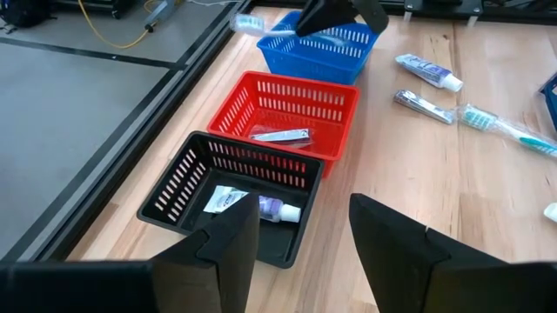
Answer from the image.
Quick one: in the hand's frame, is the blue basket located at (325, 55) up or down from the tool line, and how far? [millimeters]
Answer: Up 58 mm.
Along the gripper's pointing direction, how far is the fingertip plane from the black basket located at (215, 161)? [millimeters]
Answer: 218 mm.
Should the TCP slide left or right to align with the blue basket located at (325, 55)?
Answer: Right.
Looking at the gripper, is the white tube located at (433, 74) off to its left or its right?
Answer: Right.
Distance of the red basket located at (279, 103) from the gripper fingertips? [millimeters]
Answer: 291 mm.
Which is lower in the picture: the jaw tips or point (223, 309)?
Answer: Point (223, 309).
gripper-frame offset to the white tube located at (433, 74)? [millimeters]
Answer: Right 204 mm; up 33 mm; forward 315 mm.
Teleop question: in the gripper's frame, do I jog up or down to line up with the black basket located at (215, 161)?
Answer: Down.
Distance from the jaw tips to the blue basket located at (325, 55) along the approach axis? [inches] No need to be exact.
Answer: 16 in.
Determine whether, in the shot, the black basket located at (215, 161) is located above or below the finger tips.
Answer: Above.
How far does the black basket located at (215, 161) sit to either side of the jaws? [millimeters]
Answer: Left 89 mm.
